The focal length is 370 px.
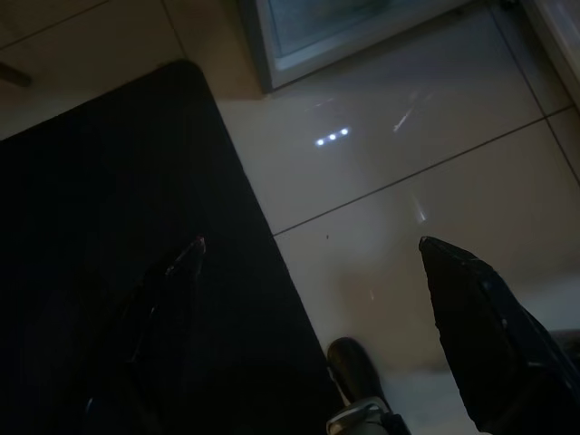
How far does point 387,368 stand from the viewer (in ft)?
2.010

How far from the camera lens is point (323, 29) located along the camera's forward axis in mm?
535

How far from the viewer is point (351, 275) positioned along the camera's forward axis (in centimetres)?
63.2

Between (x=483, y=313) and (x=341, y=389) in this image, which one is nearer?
(x=483, y=313)

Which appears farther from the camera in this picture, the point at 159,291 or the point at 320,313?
the point at 320,313

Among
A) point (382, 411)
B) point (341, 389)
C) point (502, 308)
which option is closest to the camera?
point (502, 308)

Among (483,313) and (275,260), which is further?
(275,260)

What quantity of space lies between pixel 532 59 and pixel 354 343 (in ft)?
1.898

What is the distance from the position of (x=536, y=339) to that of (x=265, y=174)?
601mm

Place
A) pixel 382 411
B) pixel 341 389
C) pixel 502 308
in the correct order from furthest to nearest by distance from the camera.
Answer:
pixel 341 389 > pixel 382 411 > pixel 502 308

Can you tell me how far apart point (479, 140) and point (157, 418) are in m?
0.697

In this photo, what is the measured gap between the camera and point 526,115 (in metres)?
0.640

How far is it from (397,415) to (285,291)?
0.309 metres

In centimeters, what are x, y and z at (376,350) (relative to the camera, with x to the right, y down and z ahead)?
(13.9, 22.4, 61.6)

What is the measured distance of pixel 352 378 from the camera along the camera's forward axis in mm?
592

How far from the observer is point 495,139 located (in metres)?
0.649

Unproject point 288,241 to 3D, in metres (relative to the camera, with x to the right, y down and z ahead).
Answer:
(-0.008, 0.043, 0.644)

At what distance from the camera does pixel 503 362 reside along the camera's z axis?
0.070 m

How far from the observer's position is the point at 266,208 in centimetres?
65.0

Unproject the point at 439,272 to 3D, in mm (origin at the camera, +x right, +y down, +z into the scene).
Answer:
(39, 15, 99)

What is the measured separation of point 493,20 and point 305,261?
0.536 metres

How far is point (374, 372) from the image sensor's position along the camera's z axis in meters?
0.610
